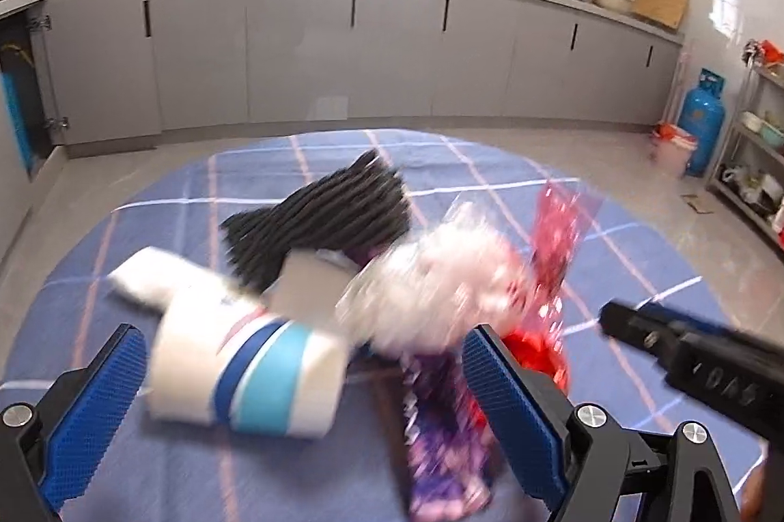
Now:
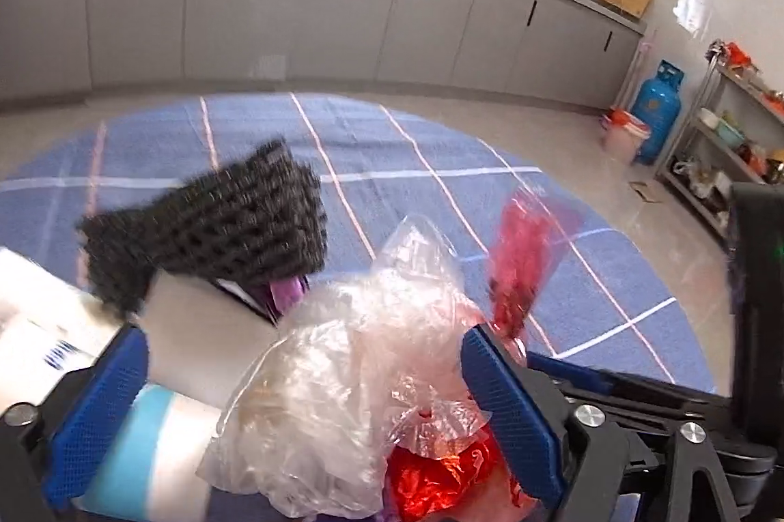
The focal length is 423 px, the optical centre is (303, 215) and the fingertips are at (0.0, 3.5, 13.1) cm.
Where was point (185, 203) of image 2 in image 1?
[309, 197]
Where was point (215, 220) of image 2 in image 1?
[335, 205]
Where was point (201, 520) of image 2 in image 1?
[328, 429]
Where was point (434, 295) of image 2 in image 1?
[481, 240]
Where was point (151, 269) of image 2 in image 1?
[283, 249]
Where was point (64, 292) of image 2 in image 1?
[207, 275]
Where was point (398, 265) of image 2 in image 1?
[453, 222]
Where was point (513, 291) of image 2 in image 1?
[549, 260]
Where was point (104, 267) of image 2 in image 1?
[247, 249]
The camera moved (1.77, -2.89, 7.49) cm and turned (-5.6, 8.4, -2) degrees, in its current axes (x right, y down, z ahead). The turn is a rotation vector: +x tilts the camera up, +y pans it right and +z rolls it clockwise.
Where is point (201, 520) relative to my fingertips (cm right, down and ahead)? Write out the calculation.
Same point in image 1: (328, 429)
Lens distortion: too large to triangulate
Depth ~ 11.2 cm
Right of the camera ~ -3.5 cm
Down from the camera ~ 10.3 cm
Offset = (right, down, depth) - fingertips = (-3.5, 10.3, 11.2) - (0.0, 3.5, 13.1) = (-3.5, 6.8, -1.9) cm
If I closed now, would that point be between the fingertips? no
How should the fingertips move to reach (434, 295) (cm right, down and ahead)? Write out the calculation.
Same point in image 1: (481, 240)
Lens distortion: small
Corrected for the turn = (481, 240) rotated by (5.6, -8.4, 2) degrees = (411, 203)
Parallax in y = 203 - 295 = -92 px
Pixels from centre = 203 - 215 = -12 px
Depth = (focal length * move down - pixels from centre * move ahead) / parallax = (423 * (-2.89) - (-12) * 7.49) / (-92) = (-1222.47 - (-89.88)) / (-92) = -1132.59 / (-92) = 12.3 cm
Right of the camera ~ 4.0 cm
Down from the camera ~ 2.4 cm
Offset = (right, down, depth) - fingertips = (4.0, 2.4, 12.3) - (0.0, 3.5, 13.1) = (4.0, -1.1, -0.8) cm
If I closed now, would that point be between the fingertips? maybe
